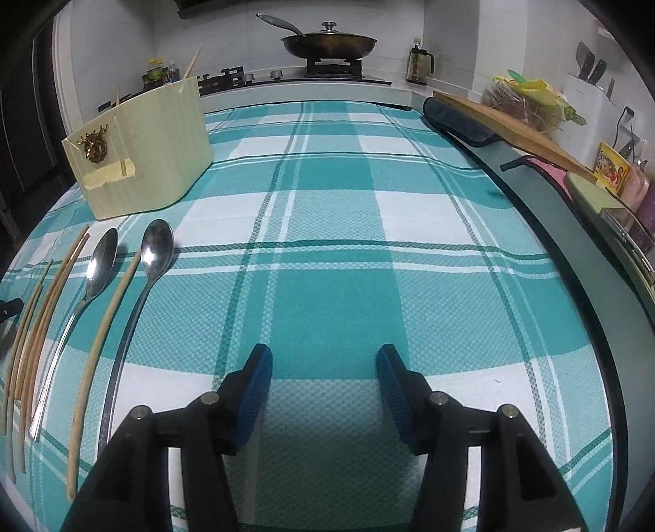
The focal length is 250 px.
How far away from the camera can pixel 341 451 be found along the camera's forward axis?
0.302ft

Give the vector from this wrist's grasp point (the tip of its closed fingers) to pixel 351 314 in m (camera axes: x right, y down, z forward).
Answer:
(0.014, -0.019, 0.008)

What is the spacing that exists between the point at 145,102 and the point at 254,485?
280 millimetres

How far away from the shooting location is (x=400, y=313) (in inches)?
5.40

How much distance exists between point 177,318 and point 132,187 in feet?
0.557

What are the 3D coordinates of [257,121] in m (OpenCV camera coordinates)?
(-0.127, -0.311, 0.402)

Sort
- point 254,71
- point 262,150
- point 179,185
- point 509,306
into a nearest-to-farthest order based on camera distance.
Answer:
point 509,306, point 179,185, point 262,150, point 254,71

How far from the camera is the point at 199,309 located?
0.459ft

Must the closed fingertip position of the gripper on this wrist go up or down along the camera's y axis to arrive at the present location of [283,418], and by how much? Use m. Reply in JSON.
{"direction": "down", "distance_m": 0.025}

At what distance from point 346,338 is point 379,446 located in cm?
5.8

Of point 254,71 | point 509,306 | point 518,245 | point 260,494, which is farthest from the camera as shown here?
point 254,71

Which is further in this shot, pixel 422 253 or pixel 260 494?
pixel 422 253

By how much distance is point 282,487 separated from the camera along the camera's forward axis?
81 mm

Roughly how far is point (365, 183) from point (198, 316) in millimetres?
189

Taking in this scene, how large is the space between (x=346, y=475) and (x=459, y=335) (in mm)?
95

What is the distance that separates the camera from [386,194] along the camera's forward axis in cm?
21.6

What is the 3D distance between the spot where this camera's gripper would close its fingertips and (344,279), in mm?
47

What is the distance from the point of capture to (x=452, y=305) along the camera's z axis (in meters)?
0.139

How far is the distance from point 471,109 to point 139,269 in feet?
1.520

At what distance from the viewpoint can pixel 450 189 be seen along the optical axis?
0.229 metres

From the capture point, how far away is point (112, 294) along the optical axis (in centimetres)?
14.6

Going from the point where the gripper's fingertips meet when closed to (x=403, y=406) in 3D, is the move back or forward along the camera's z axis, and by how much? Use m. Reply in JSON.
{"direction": "back", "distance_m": 0.051}

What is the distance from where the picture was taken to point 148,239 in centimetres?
15.2

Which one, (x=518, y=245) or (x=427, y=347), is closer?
(x=427, y=347)

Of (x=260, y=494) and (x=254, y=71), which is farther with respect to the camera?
(x=254, y=71)

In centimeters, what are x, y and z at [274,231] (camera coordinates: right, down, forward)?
(-3.6, -3.9, 18.5)

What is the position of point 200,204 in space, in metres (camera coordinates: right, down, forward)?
(-0.119, -0.077, 0.216)
